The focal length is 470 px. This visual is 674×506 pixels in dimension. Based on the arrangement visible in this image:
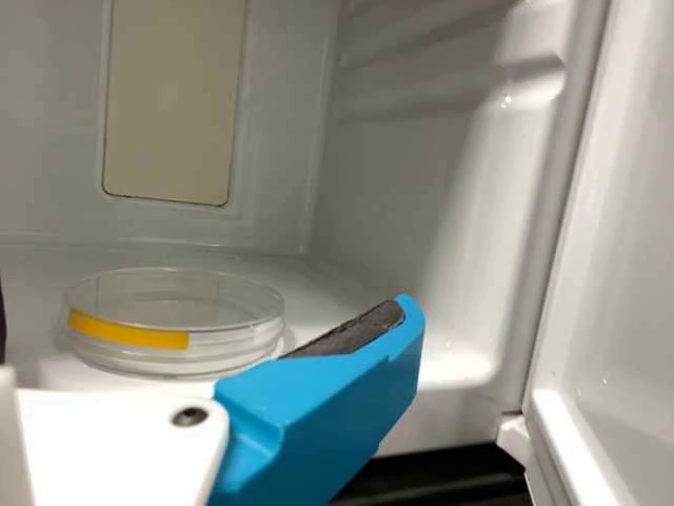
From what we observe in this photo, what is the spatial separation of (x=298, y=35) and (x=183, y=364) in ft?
0.994

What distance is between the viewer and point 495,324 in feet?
0.578

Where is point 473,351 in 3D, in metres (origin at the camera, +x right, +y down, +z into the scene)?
(0.052, 0.038, 0.182)

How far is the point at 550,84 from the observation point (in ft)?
0.525

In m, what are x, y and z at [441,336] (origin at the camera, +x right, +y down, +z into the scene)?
(0.043, 0.035, 0.196)

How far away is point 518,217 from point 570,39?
0.196ft

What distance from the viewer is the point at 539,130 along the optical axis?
0.162 m

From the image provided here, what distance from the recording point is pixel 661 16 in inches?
5.74

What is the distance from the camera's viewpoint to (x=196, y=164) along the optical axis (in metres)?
0.371

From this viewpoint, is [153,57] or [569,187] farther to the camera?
[153,57]

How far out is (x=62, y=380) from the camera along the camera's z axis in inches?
5.71

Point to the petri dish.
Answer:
[174,322]

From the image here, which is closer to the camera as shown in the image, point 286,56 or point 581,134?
point 581,134

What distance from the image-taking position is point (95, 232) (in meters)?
0.349

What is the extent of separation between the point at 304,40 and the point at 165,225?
0.181m

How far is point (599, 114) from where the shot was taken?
0.159m

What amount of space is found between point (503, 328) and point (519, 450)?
4.7 centimetres
